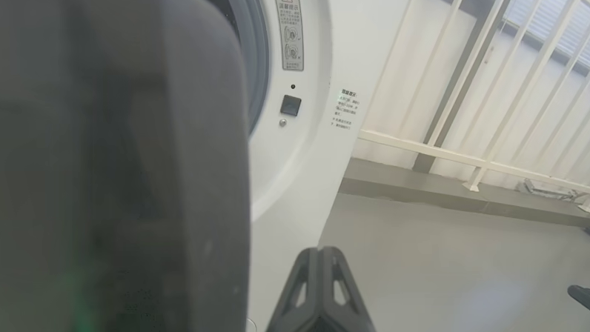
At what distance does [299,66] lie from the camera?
16.37 inches

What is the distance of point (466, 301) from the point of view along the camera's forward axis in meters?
0.944

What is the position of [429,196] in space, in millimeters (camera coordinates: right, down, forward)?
(556, 128, 1477)

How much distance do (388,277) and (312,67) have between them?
70.9 centimetres

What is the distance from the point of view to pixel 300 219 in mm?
497

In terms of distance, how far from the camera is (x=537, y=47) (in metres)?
1.415

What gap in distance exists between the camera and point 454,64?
1417mm

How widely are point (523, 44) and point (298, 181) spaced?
1.384 metres

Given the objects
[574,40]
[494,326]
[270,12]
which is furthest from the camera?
[574,40]

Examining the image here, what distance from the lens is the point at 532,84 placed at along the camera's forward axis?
146.7 cm

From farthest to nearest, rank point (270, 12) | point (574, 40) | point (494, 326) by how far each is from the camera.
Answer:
point (574, 40), point (494, 326), point (270, 12)

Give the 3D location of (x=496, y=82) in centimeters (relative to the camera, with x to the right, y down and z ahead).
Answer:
(81.1, -33.8, 143.7)

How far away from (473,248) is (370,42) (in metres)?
1.074

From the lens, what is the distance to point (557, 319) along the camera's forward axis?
3.196ft

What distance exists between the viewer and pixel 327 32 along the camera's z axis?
1.309ft

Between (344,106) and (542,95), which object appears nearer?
(344,106)

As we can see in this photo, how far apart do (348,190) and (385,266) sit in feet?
1.465

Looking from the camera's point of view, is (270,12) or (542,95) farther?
(542,95)

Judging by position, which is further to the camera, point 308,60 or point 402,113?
point 402,113

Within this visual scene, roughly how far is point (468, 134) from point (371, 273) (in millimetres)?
907

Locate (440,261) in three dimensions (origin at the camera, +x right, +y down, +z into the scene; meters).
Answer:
(0.453, 0.300, 1.096)

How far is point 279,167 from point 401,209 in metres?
1.024

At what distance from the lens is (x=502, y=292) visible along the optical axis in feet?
3.376
